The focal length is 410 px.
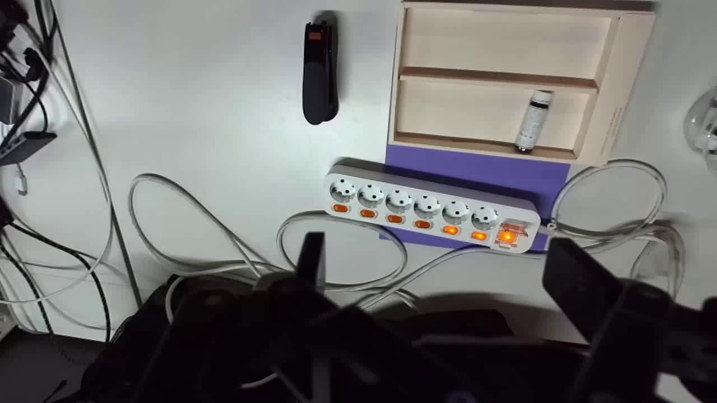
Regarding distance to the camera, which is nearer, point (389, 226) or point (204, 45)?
point (204, 45)

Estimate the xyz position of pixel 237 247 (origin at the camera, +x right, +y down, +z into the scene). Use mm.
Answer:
(-219, 79, 730)

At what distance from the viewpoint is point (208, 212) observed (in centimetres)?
71.1

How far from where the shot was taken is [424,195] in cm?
59.8

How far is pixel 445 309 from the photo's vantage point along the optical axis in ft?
2.407

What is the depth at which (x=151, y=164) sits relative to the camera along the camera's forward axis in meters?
0.682

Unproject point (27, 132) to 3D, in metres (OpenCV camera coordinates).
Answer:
(-0.532, -0.114, 0.657)

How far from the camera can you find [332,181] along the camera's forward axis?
609mm

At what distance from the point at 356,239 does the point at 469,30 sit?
1.175 feet

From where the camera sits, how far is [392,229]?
666mm

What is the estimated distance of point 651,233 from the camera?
597mm

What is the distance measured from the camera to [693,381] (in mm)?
114

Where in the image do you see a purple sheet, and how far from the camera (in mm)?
[482, 169], 601 mm

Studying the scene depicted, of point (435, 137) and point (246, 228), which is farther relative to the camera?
point (246, 228)

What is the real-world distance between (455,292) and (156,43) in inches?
23.97

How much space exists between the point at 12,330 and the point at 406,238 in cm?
94.3

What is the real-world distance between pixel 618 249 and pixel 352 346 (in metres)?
0.674

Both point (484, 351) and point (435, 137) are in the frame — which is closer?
point (484, 351)
